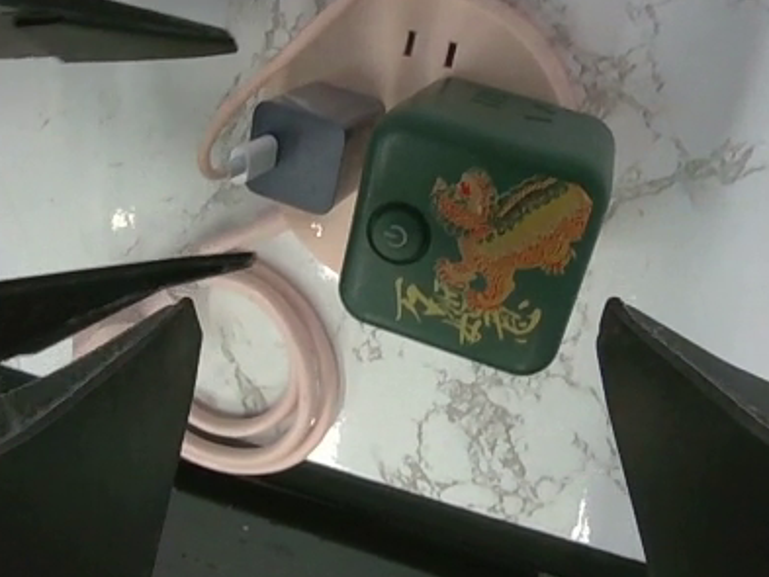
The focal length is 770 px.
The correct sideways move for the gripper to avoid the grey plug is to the right.
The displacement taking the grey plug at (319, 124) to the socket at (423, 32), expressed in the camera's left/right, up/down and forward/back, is 28mm to the right, 29mm up and 19mm forward.
